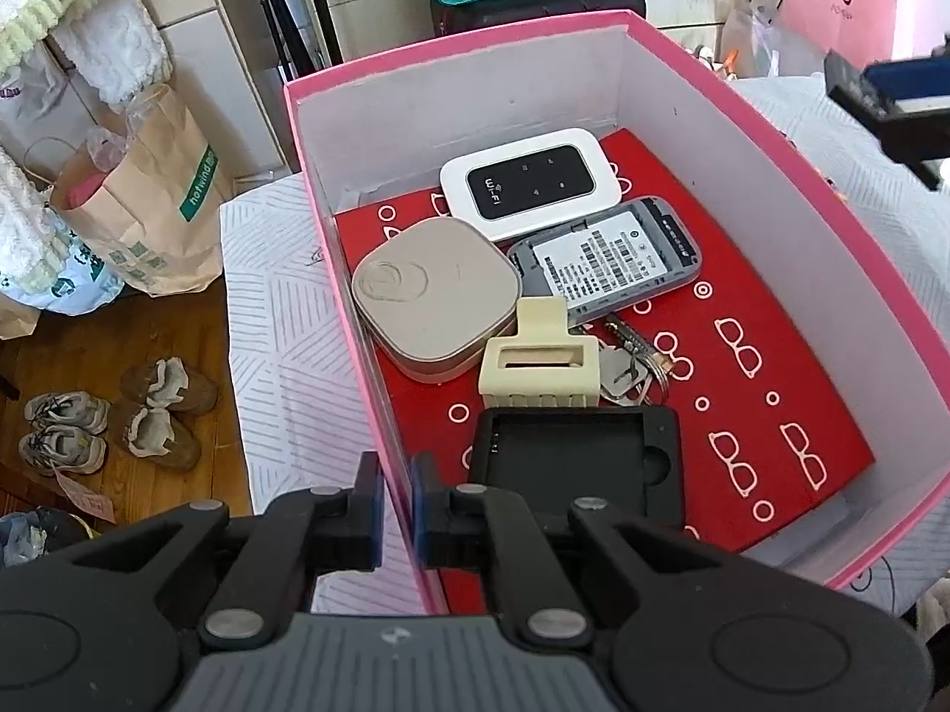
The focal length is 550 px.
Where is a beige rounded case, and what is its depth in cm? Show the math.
Location: (437, 288)
Opposite edges: (380, 343), (496, 249)
Apparent span = sqrt((496 - 380)**2 + (343 - 249)**2) = 149 px
Physical span ~ 7.5 cm
Depth = focal length * physical span / apparent span = 550 * 7.5 / 149 = 27.7 cm
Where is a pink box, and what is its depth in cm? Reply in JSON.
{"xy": [379, 123], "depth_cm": 29.2}
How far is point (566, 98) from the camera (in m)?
0.30
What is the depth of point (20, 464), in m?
1.05
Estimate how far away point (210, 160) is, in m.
1.01
